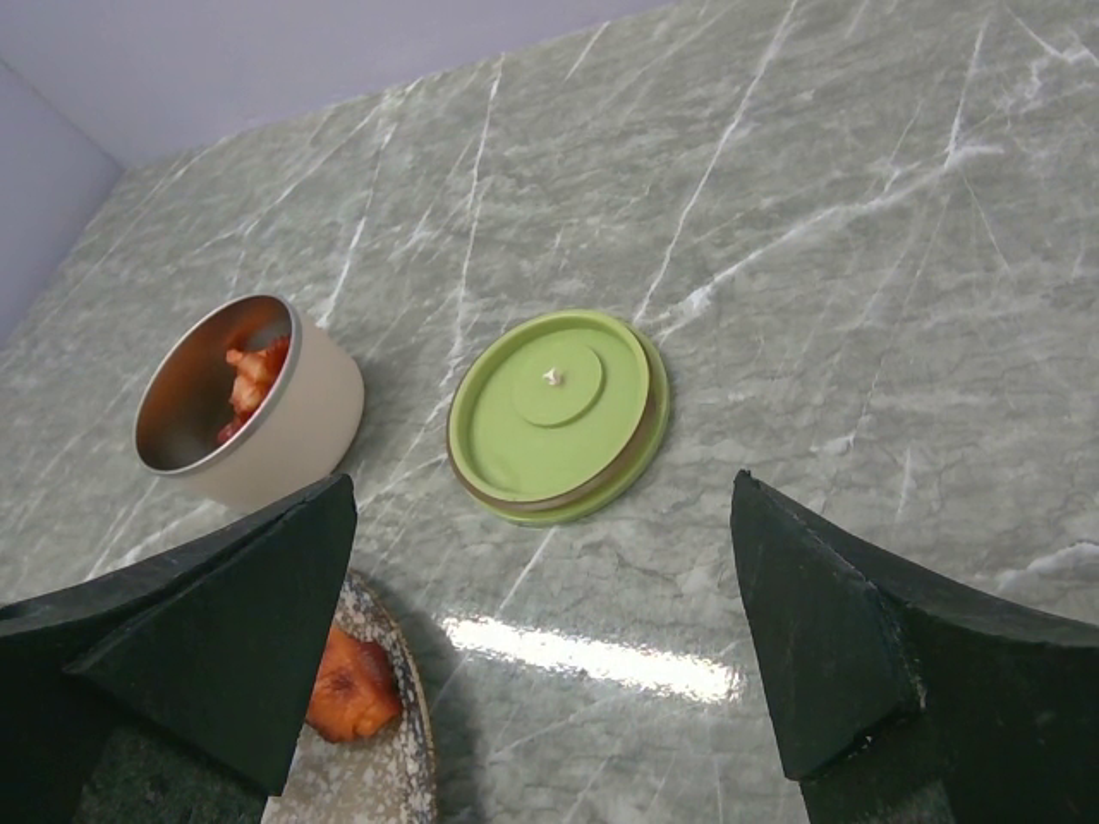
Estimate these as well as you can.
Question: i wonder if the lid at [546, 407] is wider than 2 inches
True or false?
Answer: True

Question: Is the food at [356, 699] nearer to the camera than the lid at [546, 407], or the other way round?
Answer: The food

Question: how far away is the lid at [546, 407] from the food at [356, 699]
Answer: Roughly 15.0 centimeters

